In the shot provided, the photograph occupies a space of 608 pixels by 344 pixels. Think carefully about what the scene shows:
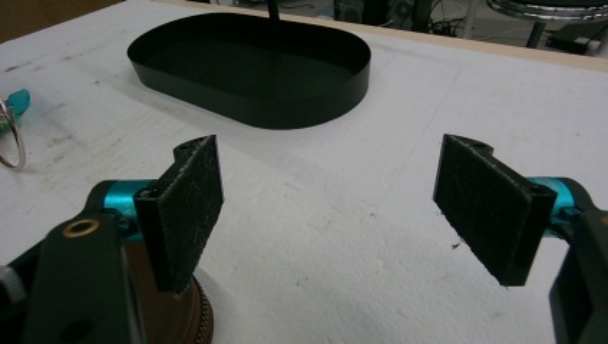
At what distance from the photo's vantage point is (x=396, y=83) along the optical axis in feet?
1.002

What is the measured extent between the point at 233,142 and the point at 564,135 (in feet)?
0.841

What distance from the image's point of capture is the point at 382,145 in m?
0.242

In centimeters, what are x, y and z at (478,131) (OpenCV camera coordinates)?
(13.7, -3.2, 24.4)

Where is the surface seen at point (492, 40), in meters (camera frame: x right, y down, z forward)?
(1.051, -0.728, 1.722)

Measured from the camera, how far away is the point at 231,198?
0.715 feet

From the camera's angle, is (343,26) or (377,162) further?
(343,26)

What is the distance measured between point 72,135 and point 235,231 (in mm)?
215

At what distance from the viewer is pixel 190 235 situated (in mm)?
87

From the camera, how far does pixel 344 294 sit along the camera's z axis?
16.2 cm

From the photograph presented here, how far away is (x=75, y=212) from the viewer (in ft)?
0.726

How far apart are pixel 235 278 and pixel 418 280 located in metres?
0.099

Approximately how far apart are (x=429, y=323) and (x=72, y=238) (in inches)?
5.87

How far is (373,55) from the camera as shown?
0.353 m

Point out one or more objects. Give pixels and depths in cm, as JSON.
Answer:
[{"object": "brown zip pouch", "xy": [179, 308], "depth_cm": 13.5}]

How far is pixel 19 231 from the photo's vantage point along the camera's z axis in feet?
0.703

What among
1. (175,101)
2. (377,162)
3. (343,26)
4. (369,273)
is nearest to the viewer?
(369,273)

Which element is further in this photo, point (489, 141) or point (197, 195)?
point (489, 141)
